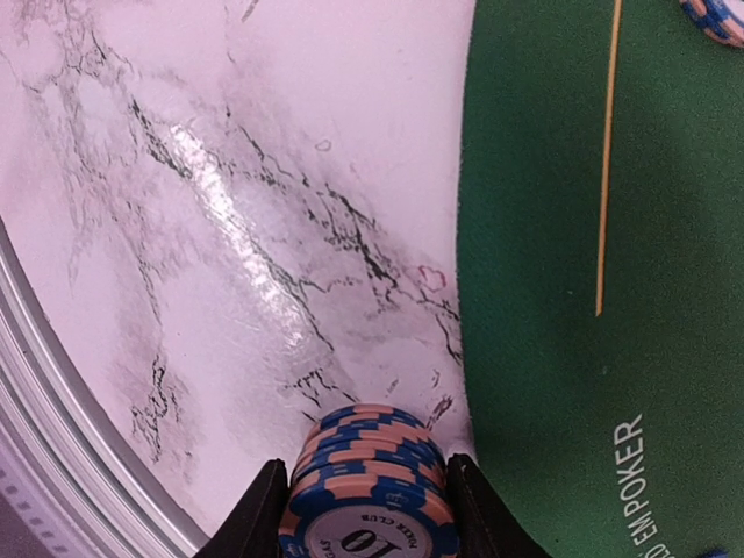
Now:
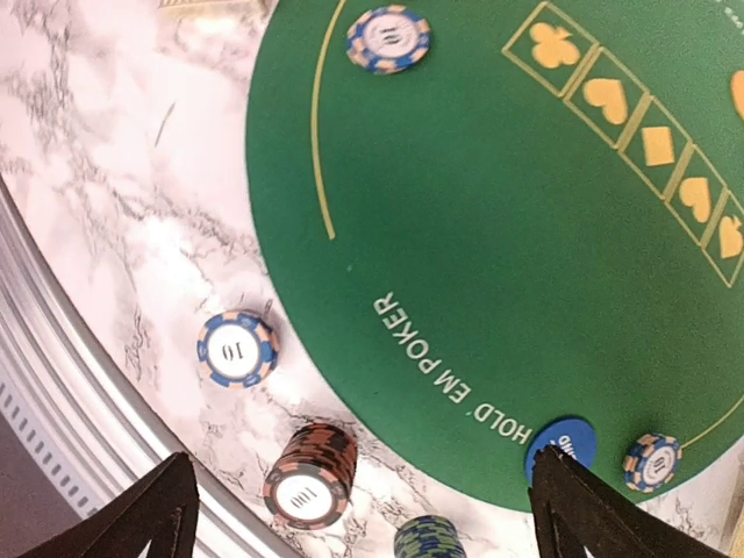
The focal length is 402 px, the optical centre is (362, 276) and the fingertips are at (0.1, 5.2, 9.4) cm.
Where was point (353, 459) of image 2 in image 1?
out of view
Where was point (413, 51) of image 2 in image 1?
out of view
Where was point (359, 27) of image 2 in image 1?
out of view
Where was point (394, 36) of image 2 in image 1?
out of view
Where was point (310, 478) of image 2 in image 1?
out of view
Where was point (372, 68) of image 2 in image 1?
[706, 21]
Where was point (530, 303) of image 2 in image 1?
out of view
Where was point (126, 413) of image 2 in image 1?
[129, 492]
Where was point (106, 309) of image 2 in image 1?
[100, 336]
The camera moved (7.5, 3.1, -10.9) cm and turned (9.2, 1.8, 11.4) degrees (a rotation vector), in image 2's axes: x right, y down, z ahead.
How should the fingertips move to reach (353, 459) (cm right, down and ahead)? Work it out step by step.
Same point in image 1: out of view, so can't triangulate
Depth by eye ≈ 19.3 cm
Right of the camera ≈ -0.4 cm
Down from the camera ≈ 9.5 cm
Offset = (right, down, depth) - fingertips = (-0.4, 9.5, 19.3) - (0.1, 5.2, 9.4) = (-0.5, 4.3, 9.9) cm
If I closed now, would that point be between the fingertips? no
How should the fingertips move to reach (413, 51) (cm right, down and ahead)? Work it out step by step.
Same point in image 1: out of view, so can't triangulate
Depth by eye ≈ 18.5 cm
Right of the camera ≈ 2.6 cm
Down from the camera ≈ -11.6 cm
Offset = (right, down, depth) - fingertips = (2.6, -11.6, 18.5) - (0.1, 5.2, 9.4) = (2.5, -16.8, 9.1) cm
If I closed now, would that point be between the fingertips? no
